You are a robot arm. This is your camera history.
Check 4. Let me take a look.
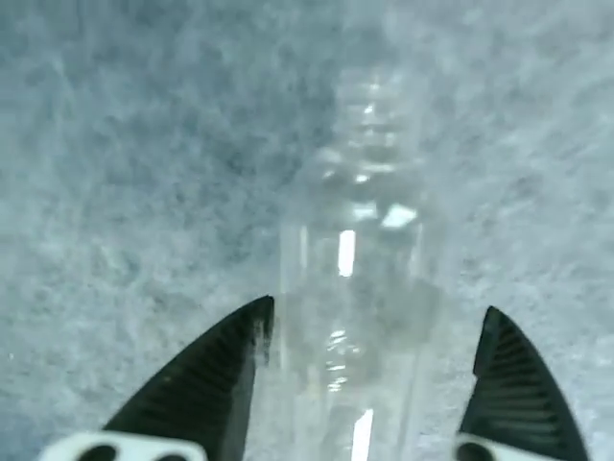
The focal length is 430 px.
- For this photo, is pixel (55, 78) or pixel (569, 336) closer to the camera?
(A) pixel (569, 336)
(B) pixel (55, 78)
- (B)
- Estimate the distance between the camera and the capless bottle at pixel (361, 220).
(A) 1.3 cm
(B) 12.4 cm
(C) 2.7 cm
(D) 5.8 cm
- (B)
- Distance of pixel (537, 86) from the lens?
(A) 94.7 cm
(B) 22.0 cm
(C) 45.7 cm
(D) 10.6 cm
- (D)
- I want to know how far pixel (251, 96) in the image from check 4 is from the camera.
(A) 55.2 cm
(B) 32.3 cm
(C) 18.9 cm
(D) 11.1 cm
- (D)
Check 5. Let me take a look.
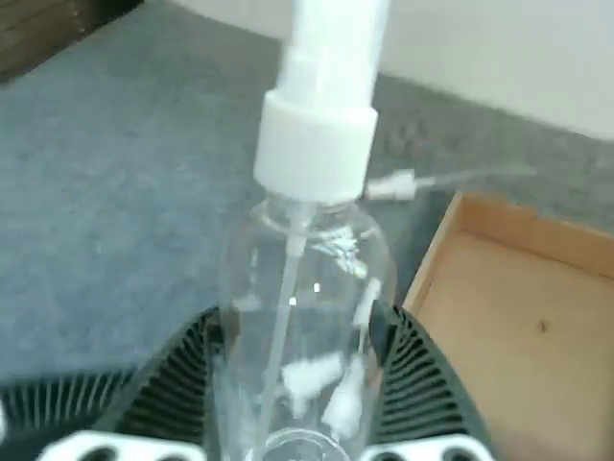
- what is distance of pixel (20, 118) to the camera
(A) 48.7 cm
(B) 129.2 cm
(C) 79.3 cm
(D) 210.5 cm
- (A)
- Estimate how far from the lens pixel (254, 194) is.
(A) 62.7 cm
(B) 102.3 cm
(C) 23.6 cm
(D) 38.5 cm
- (D)
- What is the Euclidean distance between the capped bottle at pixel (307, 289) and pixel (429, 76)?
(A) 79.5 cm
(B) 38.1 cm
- (B)
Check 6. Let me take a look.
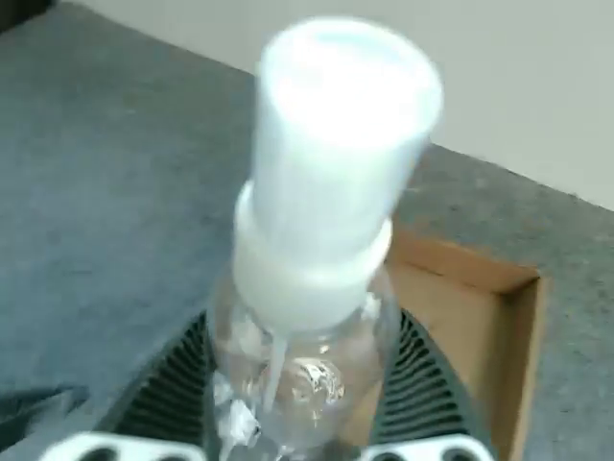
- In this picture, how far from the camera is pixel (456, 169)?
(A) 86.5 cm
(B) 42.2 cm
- (B)
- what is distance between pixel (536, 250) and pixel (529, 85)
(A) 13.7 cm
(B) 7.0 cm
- (A)
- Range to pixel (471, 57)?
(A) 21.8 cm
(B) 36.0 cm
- (B)
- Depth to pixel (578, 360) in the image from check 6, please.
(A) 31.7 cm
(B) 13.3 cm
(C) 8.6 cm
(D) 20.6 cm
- (A)
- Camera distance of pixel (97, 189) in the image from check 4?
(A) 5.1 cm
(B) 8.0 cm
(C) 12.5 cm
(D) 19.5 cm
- (C)
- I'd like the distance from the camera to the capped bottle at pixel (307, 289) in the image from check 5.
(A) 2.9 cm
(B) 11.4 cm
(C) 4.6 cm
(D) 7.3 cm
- (B)
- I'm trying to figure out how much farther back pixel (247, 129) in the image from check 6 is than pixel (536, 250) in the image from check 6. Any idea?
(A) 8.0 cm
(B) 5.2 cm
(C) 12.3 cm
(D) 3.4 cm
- (A)
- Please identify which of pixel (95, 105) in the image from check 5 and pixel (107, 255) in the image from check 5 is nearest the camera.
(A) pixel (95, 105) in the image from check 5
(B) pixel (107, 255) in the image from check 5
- (B)
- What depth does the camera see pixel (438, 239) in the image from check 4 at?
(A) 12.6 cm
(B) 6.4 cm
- (A)
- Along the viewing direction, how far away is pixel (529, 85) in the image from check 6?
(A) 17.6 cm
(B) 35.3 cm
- (B)
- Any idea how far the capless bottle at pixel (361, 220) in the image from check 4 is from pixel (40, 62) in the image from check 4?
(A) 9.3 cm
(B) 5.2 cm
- (A)
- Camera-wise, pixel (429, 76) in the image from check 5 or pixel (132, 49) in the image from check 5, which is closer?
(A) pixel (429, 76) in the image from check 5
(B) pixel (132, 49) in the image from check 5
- (A)
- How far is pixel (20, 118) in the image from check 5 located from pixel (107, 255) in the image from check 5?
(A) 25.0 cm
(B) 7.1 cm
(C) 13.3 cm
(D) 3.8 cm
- (A)
